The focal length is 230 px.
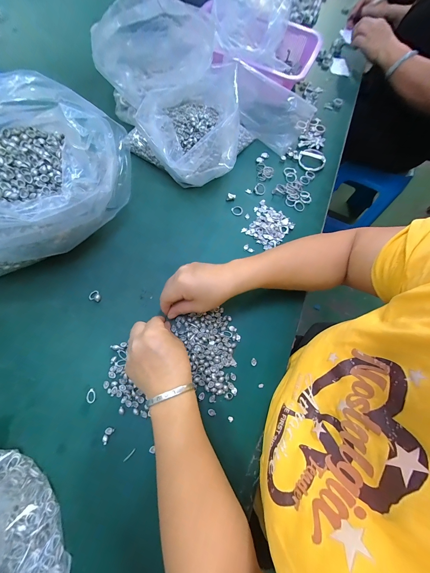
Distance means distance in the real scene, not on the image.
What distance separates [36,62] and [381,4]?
2.915 feet

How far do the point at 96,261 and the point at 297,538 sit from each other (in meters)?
0.408

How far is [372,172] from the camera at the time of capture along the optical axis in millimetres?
820

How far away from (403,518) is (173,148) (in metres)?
0.509

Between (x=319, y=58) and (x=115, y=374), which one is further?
(x=319, y=58)

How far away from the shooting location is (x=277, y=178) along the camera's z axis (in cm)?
47.2

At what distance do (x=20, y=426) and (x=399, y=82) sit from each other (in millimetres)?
980

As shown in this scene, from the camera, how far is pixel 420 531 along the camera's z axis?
0.124 meters

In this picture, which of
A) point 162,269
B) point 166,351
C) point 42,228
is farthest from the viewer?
point 162,269

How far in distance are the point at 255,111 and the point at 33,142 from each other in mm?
436

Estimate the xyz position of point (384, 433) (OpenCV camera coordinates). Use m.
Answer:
(0.128, 0.111, 0.171)

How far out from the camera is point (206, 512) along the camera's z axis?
0.201 metres

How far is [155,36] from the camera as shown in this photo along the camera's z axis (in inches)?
16.82

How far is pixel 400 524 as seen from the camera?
0.132 meters

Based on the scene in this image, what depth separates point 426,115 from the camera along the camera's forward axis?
604mm

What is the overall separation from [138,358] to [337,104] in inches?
28.02

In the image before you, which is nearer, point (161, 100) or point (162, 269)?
point (162, 269)

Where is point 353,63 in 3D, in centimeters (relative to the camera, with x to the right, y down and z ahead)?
(35.1, -56.5, 57.0)

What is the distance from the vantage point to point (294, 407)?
242 millimetres

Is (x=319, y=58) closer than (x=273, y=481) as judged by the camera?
No

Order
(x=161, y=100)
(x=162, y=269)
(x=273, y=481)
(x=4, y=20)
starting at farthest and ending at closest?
1. (x=4, y=20)
2. (x=161, y=100)
3. (x=162, y=269)
4. (x=273, y=481)

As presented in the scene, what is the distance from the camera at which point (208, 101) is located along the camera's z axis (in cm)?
47.1

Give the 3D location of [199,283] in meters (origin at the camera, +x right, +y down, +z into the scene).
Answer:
(-0.021, -0.005, 0.296)
